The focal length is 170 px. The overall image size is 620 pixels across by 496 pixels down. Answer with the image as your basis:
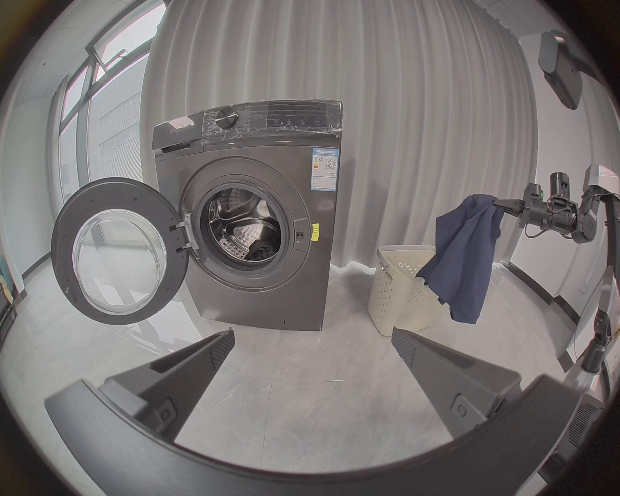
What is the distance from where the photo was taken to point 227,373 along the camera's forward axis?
496 millimetres

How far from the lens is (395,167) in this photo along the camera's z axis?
0.860 meters

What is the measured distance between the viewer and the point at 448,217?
1.205 feet

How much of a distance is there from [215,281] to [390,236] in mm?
1072

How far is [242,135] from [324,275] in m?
0.480

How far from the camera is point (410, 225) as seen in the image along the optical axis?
3.315ft

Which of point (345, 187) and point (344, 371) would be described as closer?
point (344, 371)

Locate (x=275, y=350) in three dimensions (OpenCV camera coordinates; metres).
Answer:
(-0.140, 0.425, 0.614)

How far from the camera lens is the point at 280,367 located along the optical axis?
1.805ft

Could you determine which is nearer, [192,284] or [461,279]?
[461,279]

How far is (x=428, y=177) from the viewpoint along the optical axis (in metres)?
0.905

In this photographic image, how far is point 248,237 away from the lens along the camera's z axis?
813mm

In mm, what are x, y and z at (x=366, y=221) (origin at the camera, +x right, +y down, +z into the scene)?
(380, -176, 1090)

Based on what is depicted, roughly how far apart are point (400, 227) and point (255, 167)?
3.246ft

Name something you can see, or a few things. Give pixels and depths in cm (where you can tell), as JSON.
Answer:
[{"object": "drum", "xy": [242, 226], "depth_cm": 80.6}, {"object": "swung-open door", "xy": [116, 249]}]

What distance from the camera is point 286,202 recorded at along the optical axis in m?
0.458

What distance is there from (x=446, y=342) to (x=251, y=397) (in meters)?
0.882
